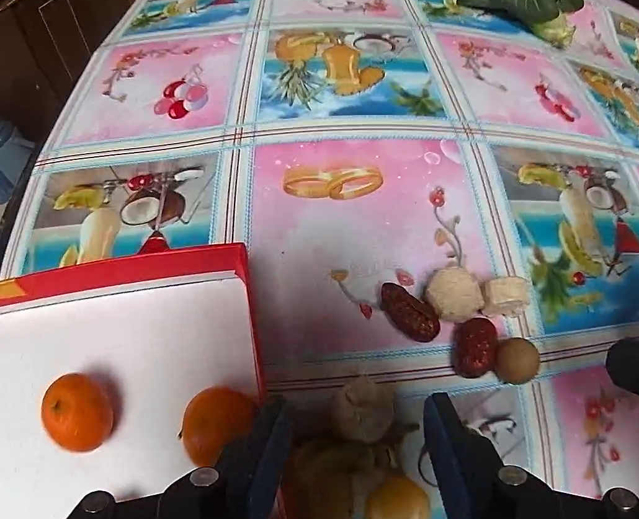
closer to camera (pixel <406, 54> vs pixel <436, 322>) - Pixel <436, 322>.
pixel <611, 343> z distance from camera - 0.168 m.
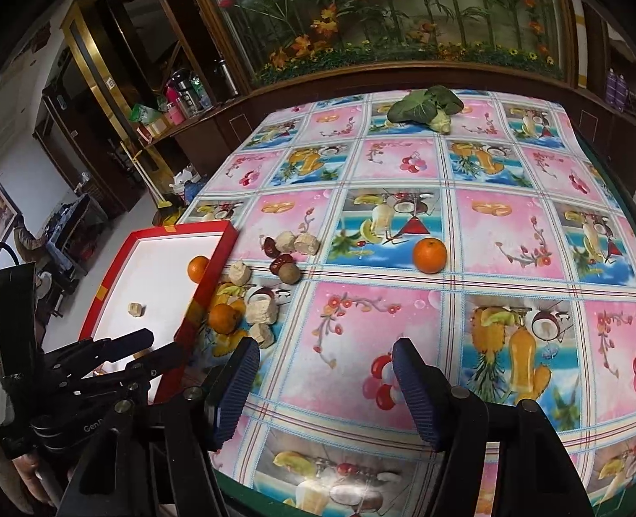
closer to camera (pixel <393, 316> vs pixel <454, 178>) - Pixel <393, 316>.
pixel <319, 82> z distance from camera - 1.140 m.
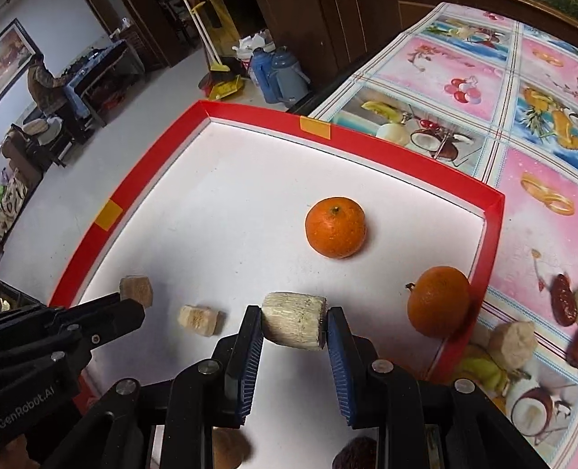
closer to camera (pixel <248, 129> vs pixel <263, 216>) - Pixel <263, 216>.
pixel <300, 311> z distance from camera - 0.113 m.
